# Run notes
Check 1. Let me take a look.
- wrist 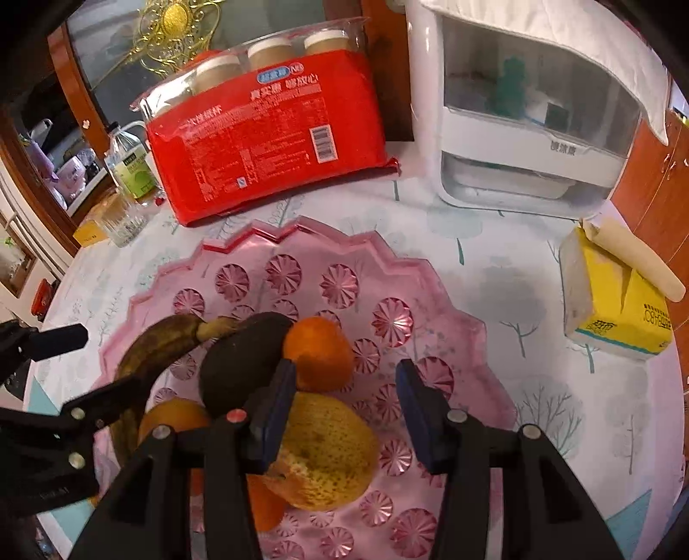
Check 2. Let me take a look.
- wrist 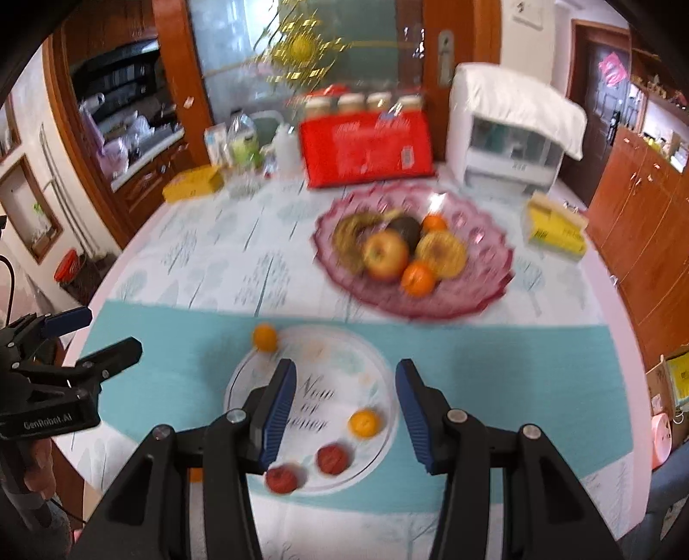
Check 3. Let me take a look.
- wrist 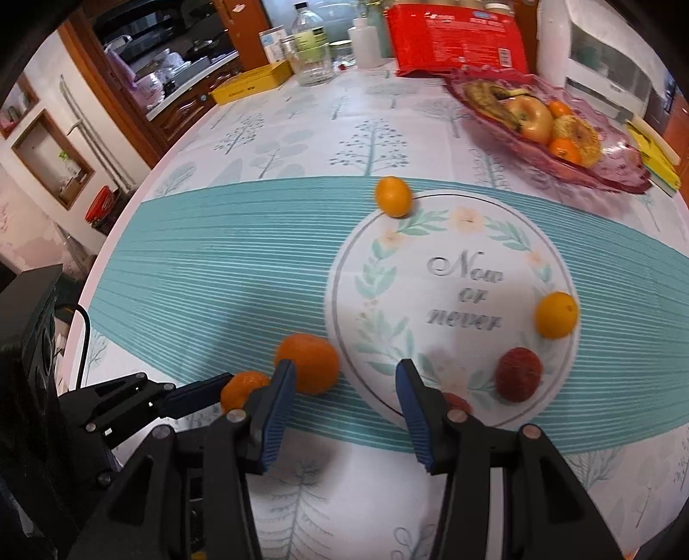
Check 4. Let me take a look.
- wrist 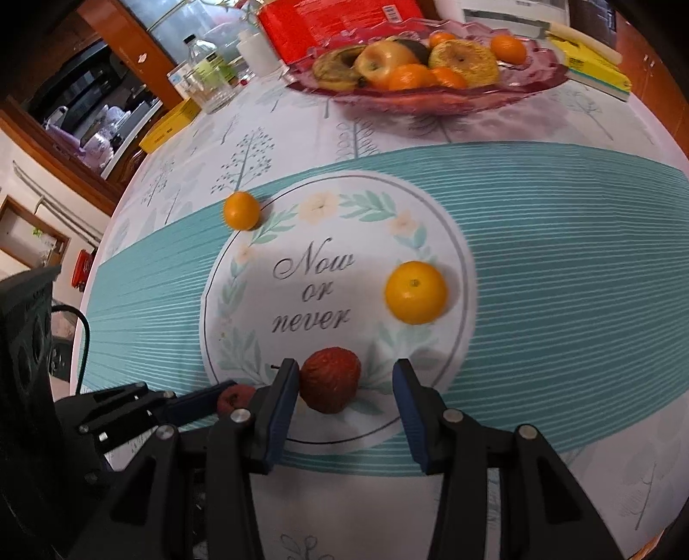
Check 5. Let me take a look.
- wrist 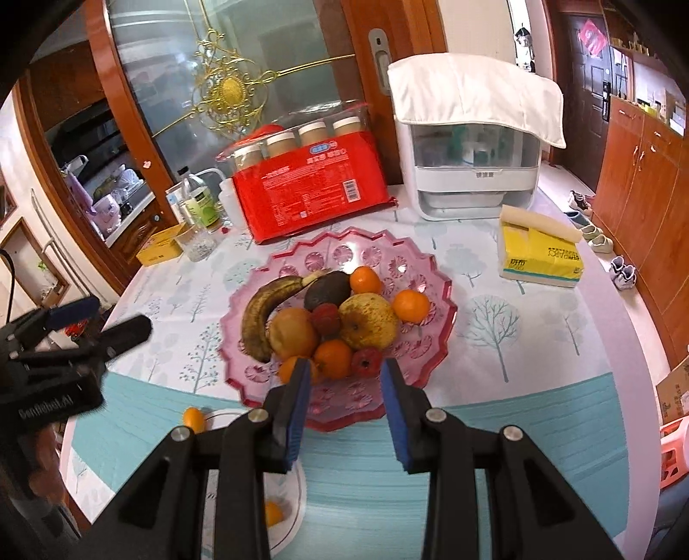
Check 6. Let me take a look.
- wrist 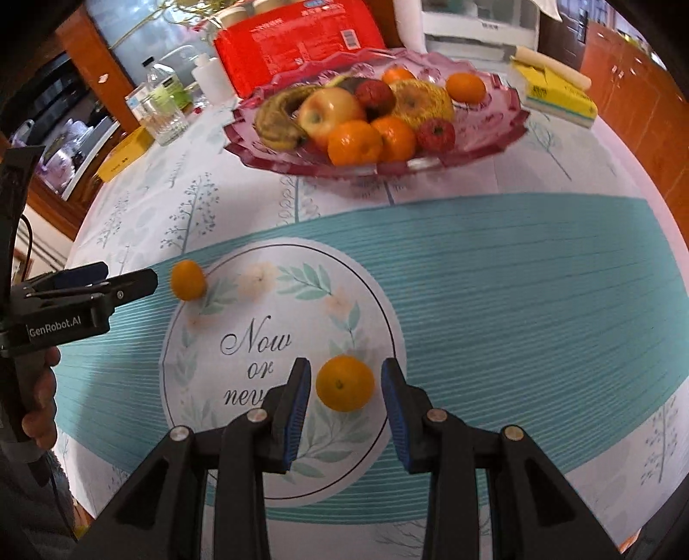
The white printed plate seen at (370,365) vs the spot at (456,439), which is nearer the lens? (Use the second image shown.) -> the spot at (456,439)
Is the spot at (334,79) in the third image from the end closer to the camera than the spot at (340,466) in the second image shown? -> yes
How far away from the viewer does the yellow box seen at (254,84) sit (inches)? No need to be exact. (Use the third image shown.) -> approximately 17in
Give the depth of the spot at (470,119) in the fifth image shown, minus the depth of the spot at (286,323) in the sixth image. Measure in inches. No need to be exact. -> 4in
